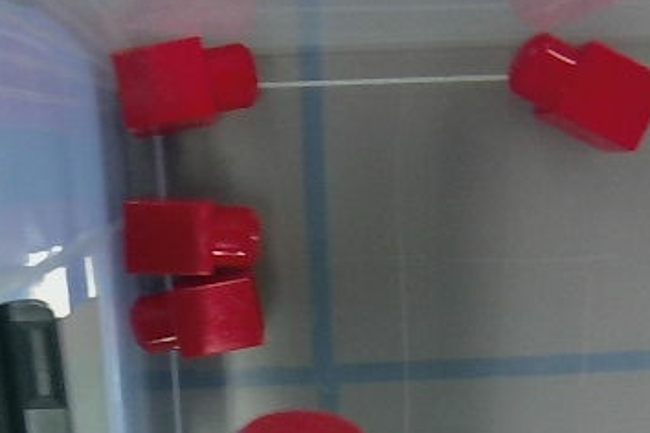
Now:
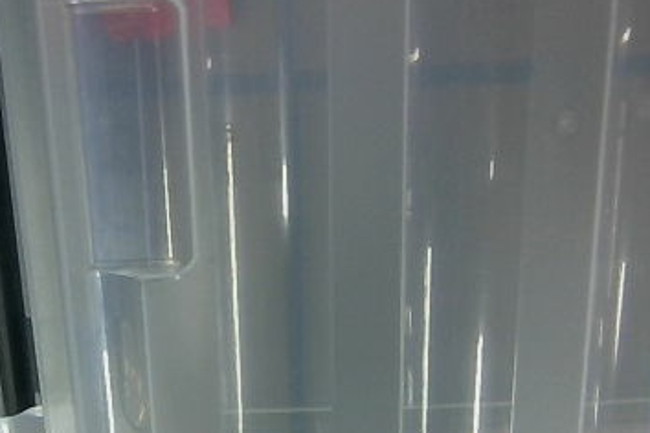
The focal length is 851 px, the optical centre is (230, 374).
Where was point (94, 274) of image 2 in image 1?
out of view
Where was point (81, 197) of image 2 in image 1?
out of view
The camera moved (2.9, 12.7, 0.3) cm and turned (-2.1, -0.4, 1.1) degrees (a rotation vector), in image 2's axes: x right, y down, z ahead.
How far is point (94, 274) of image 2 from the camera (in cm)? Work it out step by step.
In image 1: out of view, so can't triangulate
Depth by eye ~ 26.8 cm
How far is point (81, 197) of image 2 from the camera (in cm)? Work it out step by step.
In image 1: out of view, so can't triangulate
Depth by eye ~ 26.0 cm
